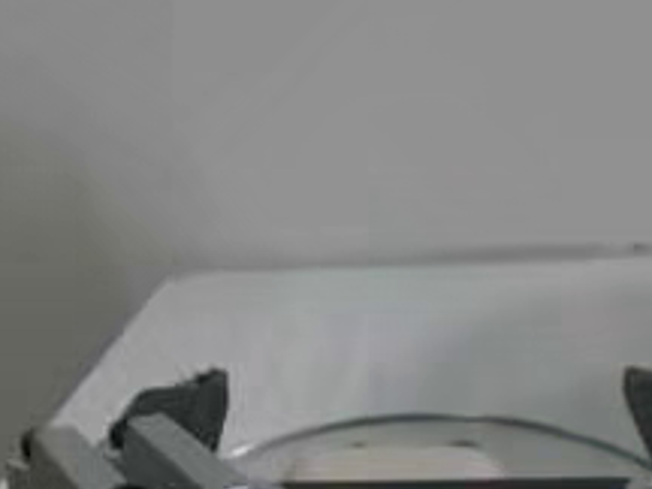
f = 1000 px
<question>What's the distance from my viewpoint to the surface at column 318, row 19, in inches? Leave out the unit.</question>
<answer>27.7</answer>
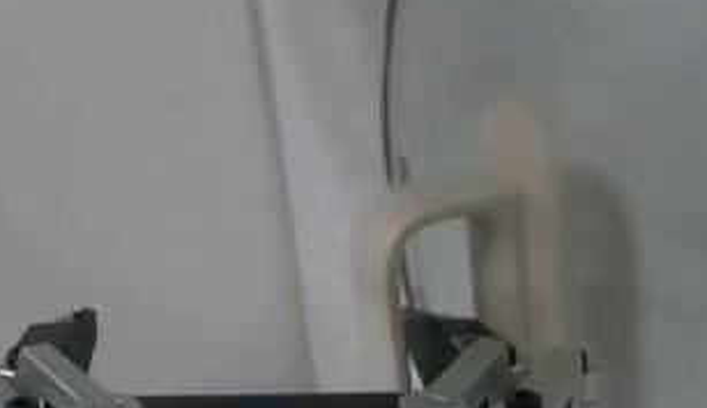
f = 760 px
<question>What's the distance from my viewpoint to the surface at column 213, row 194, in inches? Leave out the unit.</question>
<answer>22.6</answer>
